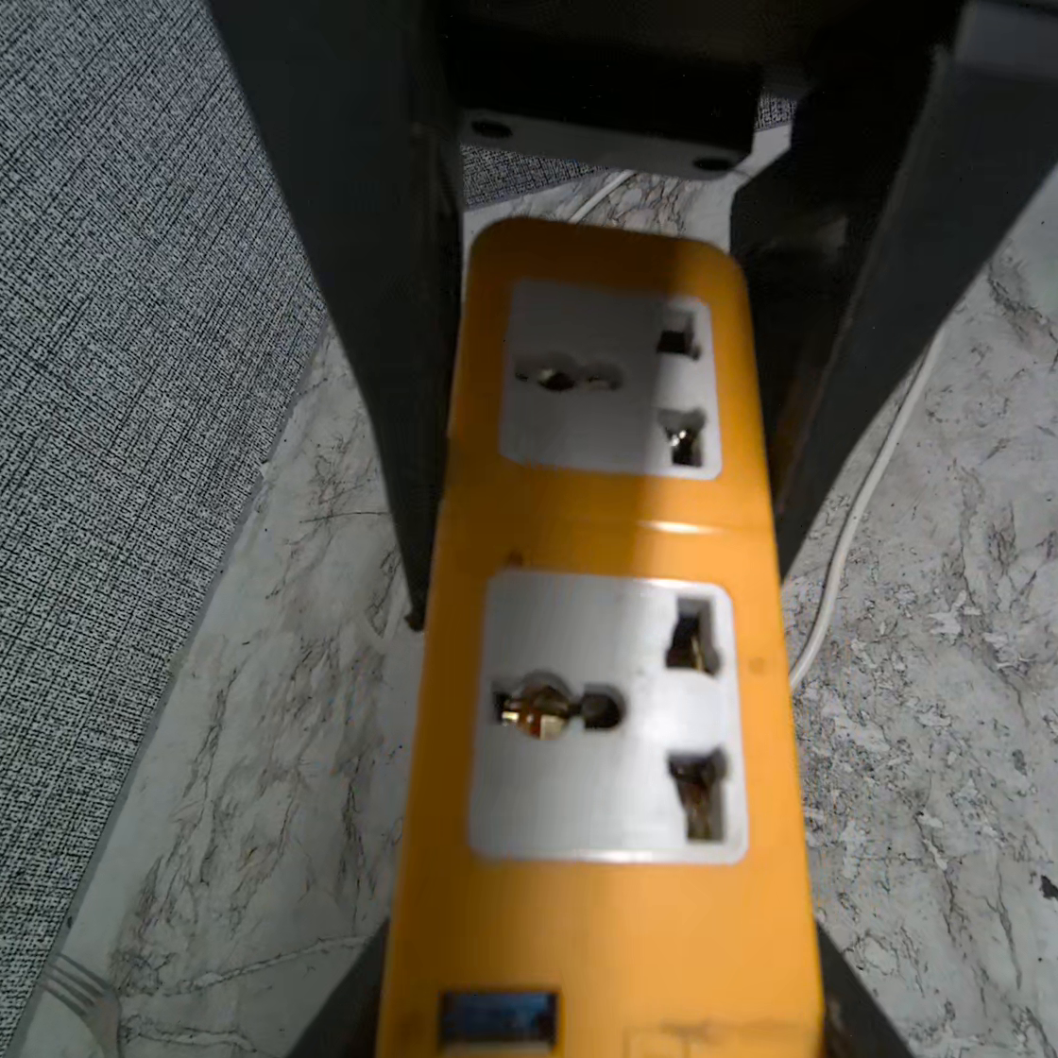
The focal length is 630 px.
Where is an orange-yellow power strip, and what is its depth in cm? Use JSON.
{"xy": [602, 954], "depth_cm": 6.3}
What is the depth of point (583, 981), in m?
0.062
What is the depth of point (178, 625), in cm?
56.0
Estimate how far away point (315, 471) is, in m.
0.591
